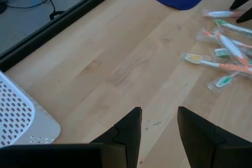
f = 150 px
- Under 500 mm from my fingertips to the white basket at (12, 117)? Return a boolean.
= True
